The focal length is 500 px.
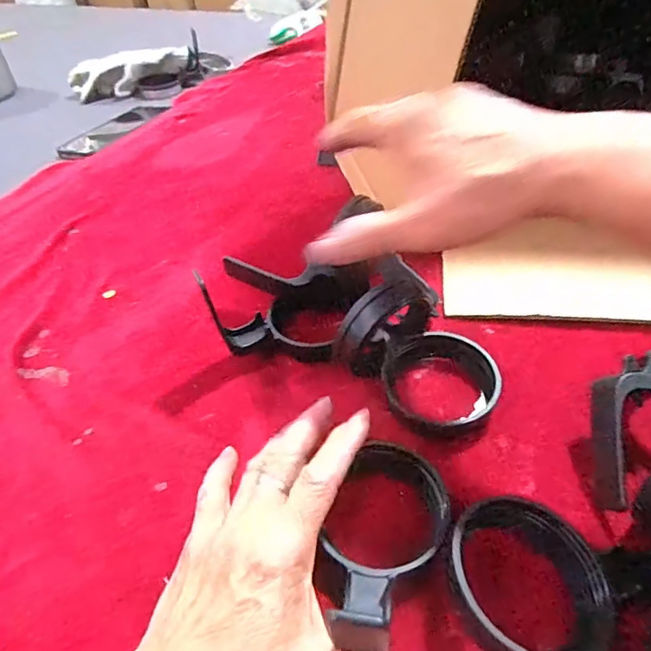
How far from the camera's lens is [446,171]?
0.709ft

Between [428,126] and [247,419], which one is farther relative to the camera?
[247,419]

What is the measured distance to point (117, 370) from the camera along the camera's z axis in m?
0.367

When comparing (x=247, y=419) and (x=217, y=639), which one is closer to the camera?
(x=217, y=639)

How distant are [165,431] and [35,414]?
0.308 ft

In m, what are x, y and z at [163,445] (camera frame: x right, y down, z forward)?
(-0.102, 0.075, 0.317)

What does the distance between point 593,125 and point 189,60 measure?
2.719ft

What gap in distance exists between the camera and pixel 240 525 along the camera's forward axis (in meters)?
0.232

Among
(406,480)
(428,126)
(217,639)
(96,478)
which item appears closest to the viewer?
(217,639)

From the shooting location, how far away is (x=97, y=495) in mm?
296

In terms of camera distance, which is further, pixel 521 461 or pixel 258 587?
pixel 521 461

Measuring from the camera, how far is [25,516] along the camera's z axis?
285 millimetres

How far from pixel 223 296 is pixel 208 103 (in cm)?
43.8

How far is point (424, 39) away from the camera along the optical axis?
0.470m

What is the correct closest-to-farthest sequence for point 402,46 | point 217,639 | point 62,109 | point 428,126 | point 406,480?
point 217,639 < point 428,126 < point 406,480 < point 402,46 < point 62,109

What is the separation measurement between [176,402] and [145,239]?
21.7 centimetres

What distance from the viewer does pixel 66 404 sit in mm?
347

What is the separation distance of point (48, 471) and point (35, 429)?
0.037 meters

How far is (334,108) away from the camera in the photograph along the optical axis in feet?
1.803

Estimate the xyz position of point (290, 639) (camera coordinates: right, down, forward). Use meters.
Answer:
(-0.014, 0.124, 0.199)

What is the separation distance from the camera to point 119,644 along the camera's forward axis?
0.794 ft

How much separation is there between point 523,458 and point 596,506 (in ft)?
0.143

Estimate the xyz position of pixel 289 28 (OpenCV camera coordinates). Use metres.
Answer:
(-0.074, -0.616, 1.045)
